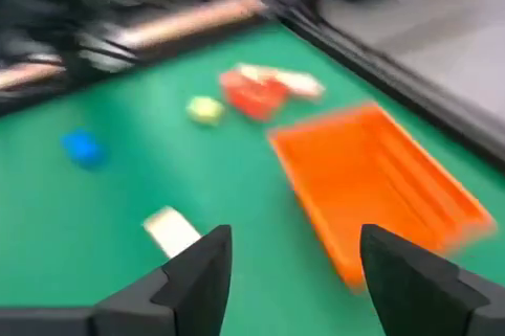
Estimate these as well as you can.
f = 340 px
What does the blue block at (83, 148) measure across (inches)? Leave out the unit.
1.4
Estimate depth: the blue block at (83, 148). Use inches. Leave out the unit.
15.7
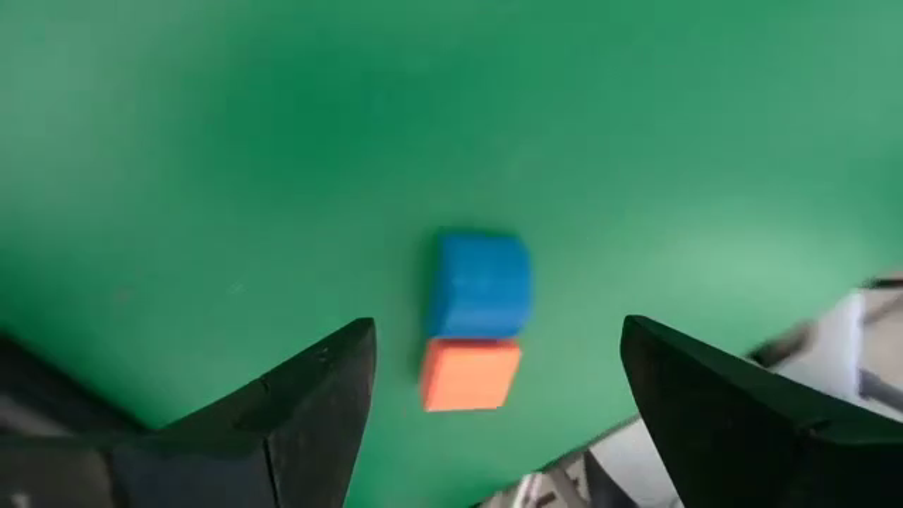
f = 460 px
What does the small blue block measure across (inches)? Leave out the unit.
1.3
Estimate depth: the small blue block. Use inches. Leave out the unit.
6.3
